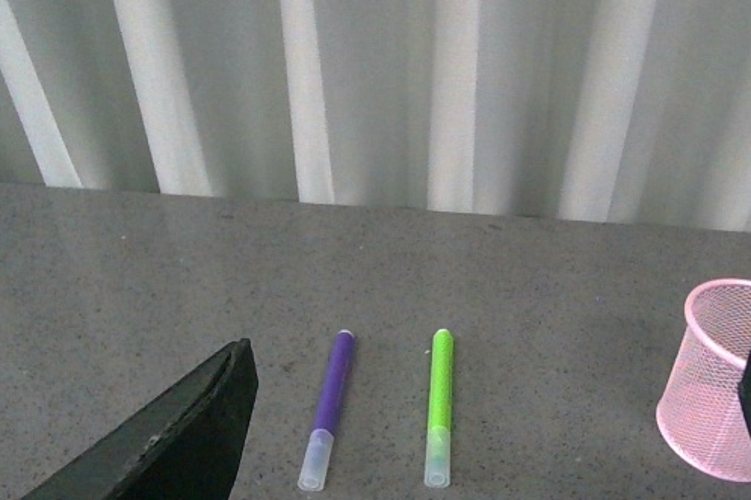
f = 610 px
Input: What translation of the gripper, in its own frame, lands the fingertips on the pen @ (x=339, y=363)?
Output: left: 81 millimetres, down: 232 millimetres, forward: 263 millimetres
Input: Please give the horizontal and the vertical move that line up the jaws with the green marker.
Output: left: 7 millimetres, down: 237 millimetres
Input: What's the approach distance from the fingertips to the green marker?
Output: approximately 233 millimetres
